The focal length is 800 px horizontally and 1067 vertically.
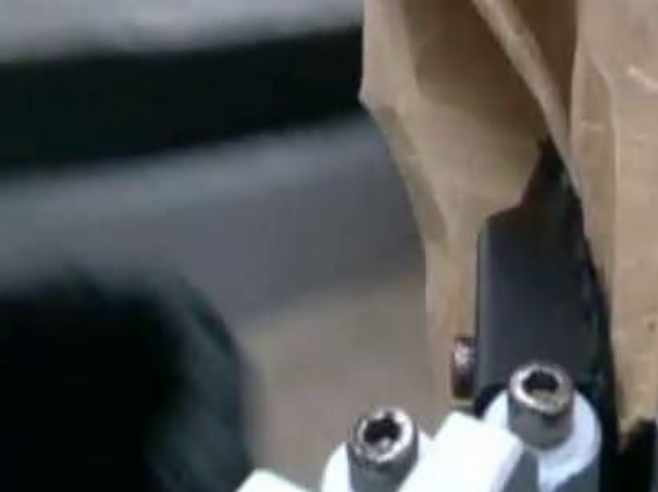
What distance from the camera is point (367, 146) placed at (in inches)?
46.00

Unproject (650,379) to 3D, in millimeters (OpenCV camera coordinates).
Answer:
(41, 13, 95)

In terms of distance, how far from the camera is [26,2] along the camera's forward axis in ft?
2.94

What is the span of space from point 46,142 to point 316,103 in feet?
1.10

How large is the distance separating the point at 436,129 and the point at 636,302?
5.5 cm

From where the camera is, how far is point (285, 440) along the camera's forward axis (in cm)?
101.4

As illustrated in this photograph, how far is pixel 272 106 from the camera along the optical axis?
1.09 m

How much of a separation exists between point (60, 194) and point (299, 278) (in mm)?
318

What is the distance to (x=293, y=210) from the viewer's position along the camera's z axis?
1111mm

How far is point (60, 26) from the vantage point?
36.37 inches

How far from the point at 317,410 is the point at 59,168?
374 millimetres

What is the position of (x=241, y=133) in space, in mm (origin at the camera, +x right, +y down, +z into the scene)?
(-107, -111, 1085)

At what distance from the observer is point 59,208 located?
3.248 ft

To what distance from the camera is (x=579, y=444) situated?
90 mm

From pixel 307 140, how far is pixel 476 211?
100.3 cm

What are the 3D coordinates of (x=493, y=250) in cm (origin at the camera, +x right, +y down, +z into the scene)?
(2.5, 0.1, 11.7)

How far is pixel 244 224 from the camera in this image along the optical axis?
108.1 centimetres
